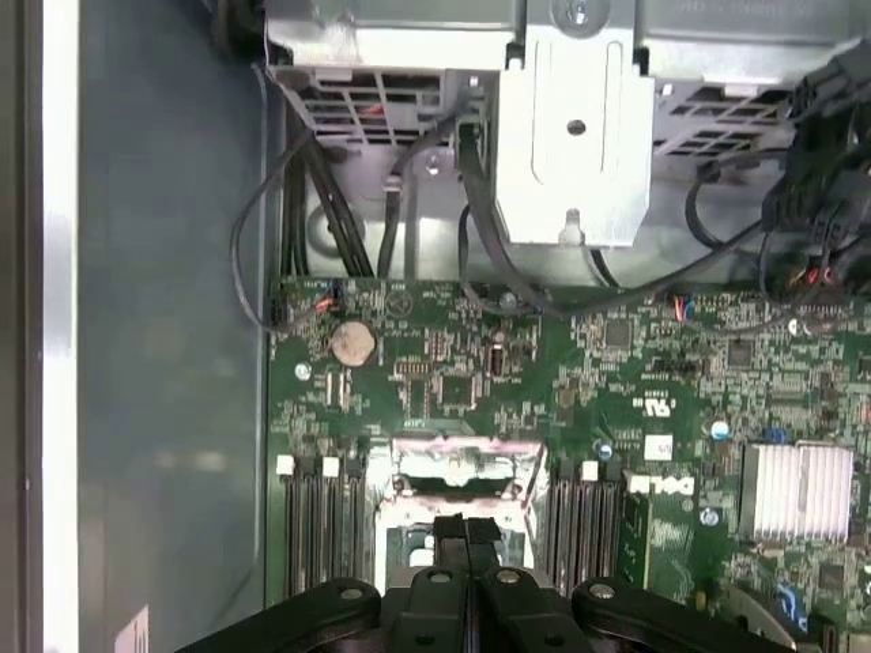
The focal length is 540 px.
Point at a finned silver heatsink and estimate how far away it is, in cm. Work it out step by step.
Position in the image: (796, 486)
Endpoints: (741, 489), (850, 496)
Size in pixels = √((850 − 741)² + (496 − 489)²) = 109 px
Actual size ≈ 4.9 cm
Depth = focal length × actual size ÷ size in pixels = 540 × 4.9 ÷ 109 = 24.3 cm
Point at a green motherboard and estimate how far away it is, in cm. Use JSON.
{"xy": [651, 402], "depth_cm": 25.5}
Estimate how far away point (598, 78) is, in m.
0.166
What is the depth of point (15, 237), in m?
0.104
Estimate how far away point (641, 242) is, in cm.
26.4
